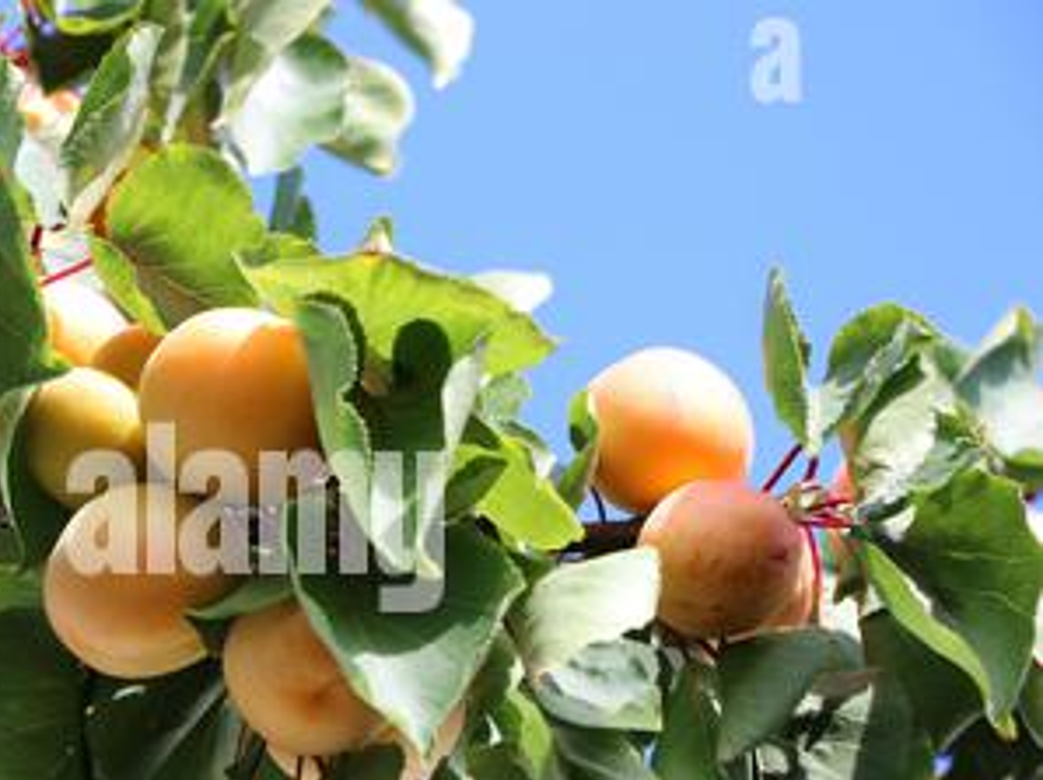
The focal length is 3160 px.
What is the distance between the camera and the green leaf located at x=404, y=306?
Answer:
25.5 in
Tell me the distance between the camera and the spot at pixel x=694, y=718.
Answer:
28.2 in
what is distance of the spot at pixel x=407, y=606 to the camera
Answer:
25.2 in
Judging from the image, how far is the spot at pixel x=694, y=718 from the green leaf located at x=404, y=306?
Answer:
5.2 in
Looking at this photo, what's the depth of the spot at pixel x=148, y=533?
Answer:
26.1 in
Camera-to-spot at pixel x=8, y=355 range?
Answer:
26.6 in
